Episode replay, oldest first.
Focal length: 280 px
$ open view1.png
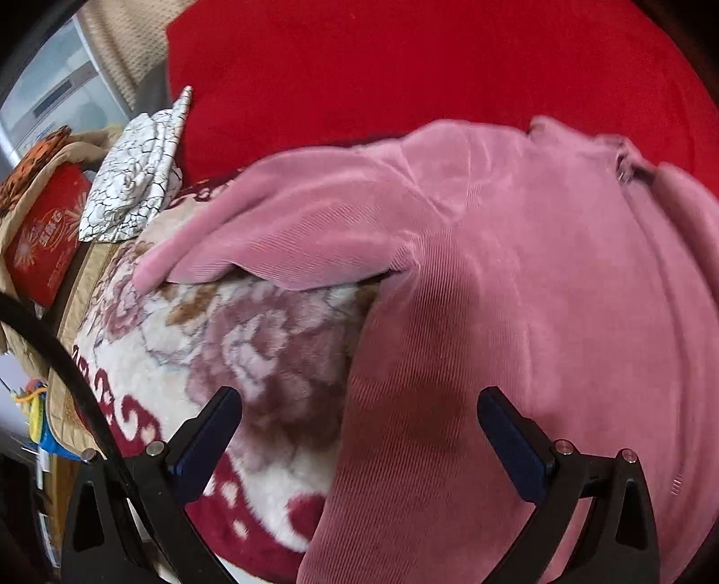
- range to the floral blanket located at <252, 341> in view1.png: 0.177 metres
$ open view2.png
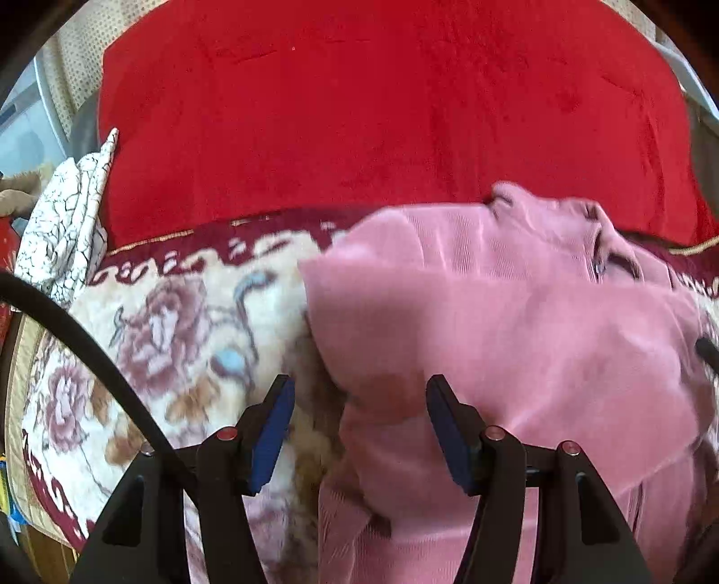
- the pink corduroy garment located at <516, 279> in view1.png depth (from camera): 0.149 metres
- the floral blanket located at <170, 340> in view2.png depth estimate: 0.204 metres
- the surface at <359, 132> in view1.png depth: 0.332 metres
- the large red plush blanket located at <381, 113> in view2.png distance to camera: 0.266 metres
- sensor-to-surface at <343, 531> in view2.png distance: 0.104 metres
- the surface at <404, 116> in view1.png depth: 0.308 metres
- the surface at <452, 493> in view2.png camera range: 0.105 metres
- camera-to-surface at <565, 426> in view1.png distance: 0.102 metres
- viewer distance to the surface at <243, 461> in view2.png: 0.064 metres
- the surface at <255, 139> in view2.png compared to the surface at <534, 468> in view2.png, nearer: the surface at <534, 468> in view2.png
